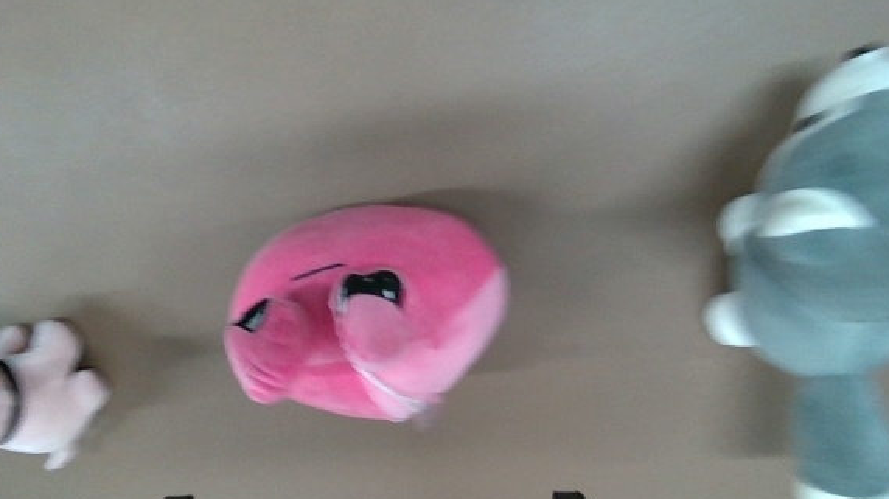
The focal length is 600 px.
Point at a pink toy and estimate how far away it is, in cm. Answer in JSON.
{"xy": [361, 313], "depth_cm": 30.0}
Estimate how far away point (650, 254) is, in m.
0.439
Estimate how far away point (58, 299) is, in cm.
55.9
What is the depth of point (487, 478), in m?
0.533
